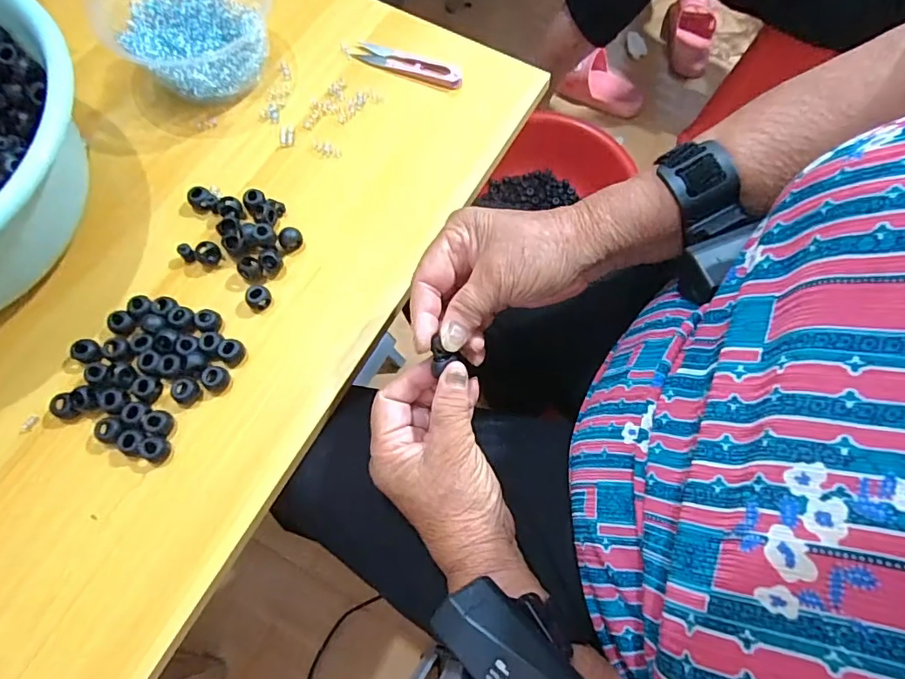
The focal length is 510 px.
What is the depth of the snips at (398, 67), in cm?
45.9
